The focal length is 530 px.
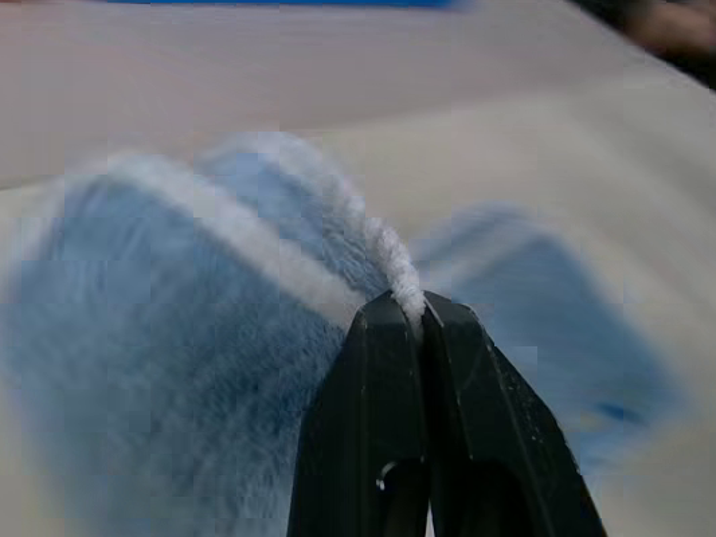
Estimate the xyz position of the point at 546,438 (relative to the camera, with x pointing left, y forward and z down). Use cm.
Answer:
(-2.3, 6.4, 2.1)

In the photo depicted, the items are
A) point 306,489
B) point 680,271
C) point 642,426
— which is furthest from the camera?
point 680,271

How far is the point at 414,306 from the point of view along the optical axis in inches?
3.48

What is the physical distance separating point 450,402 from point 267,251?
55 mm

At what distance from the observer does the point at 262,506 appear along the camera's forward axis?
0.092 m

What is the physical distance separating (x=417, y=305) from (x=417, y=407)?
0.027 m

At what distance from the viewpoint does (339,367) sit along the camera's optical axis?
0.242 feet

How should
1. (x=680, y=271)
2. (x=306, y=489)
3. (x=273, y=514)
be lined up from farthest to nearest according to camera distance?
(x=680, y=271)
(x=273, y=514)
(x=306, y=489)

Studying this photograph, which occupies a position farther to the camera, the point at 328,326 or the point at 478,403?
the point at 328,326

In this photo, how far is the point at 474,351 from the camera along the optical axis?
7.4 cm

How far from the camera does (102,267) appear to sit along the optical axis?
0.370 feet

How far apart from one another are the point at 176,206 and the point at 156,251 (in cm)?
1.1

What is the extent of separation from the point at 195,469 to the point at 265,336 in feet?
0.089

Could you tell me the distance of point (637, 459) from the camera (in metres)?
0.209

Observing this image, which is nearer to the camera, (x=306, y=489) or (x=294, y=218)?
(x=306, y=489)

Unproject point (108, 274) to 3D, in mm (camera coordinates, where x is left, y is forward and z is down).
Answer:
(53, 112, 1)

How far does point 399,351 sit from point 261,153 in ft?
0.221

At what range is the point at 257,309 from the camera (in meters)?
0.105

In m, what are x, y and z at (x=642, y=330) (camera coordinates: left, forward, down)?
(-0.142, 0.261, 0.031)

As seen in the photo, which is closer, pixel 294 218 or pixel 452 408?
pixel 452 408

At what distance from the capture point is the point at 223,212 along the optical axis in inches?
4.41

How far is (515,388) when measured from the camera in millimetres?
69

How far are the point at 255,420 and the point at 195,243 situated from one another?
0.126 ft
